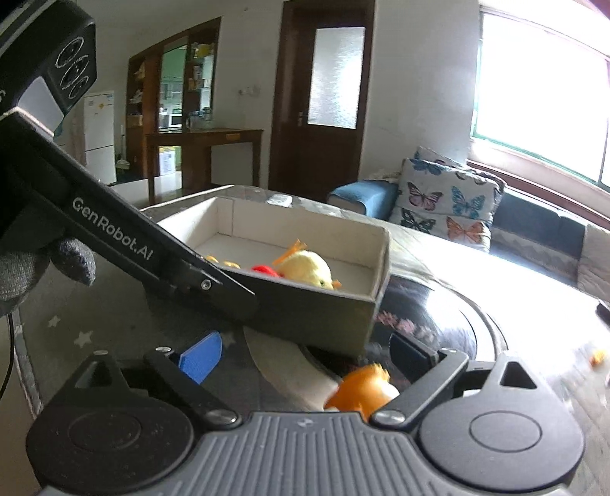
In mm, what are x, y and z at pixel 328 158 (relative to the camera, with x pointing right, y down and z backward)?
(197, -742, -2309)

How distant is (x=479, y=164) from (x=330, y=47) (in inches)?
63.04

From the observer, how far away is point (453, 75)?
4.937 feet

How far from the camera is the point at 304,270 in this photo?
0.31 meters

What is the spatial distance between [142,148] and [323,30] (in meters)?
2.85

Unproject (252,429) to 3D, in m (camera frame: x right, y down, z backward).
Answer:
(-0.011, 0.037, -0.050)

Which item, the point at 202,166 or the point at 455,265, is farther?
the point at 202,166

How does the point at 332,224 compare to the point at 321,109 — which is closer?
the point at 332,224

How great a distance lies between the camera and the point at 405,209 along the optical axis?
1.68m

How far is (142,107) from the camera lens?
332.5 centimetres

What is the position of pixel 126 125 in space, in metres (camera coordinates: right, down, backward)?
(-2.745, -1.943, -3.535)

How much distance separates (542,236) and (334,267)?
166.7 cm

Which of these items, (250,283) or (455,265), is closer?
(250,283)

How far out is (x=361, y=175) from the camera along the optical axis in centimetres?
212.1

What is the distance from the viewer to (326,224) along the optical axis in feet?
1.38

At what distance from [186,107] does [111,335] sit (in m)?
3.40

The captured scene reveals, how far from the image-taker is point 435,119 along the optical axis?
1681 millimetres

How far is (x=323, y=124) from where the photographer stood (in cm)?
240.1

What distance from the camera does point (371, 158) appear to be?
6.675 feet

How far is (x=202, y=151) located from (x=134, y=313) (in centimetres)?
255.3

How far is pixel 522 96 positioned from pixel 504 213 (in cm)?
120.2

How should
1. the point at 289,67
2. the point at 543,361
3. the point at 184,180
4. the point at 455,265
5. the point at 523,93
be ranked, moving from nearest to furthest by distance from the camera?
the point at 543,361 < the point at 455,265 < the point at 523,93 < the point at 289,67 < the point at 184,180

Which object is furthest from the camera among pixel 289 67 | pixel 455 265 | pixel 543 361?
pixel 289 67
